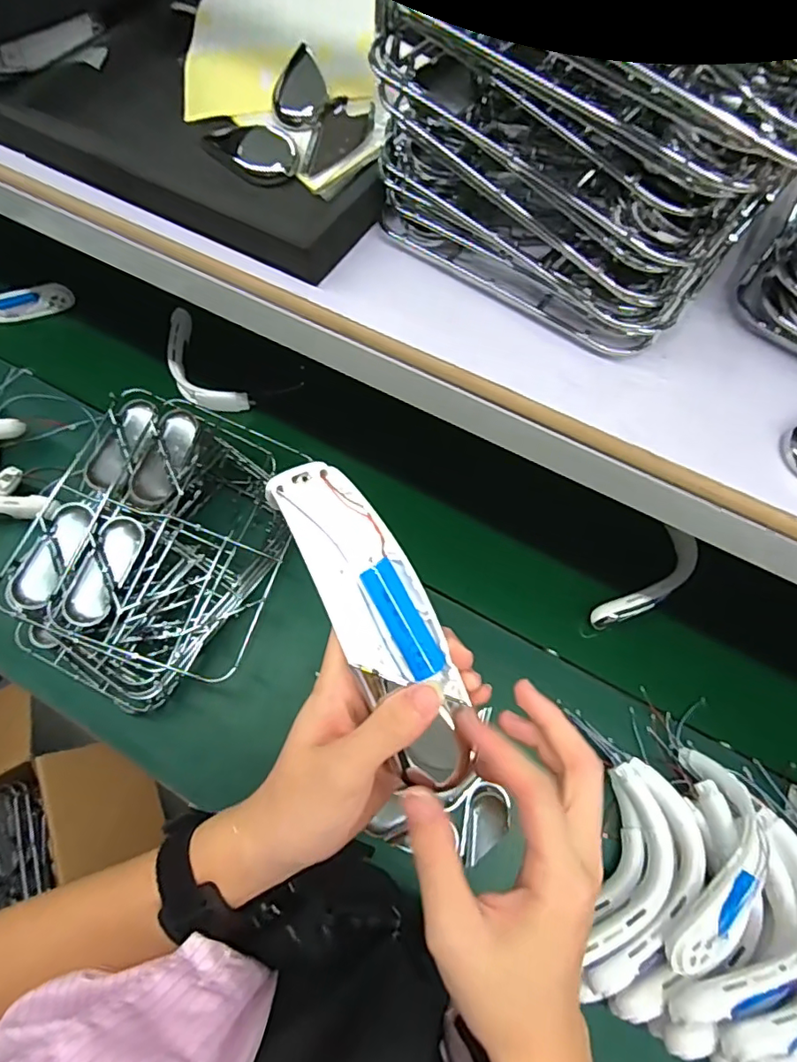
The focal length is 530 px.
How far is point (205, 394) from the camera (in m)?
0.867
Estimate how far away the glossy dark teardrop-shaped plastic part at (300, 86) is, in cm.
44.5
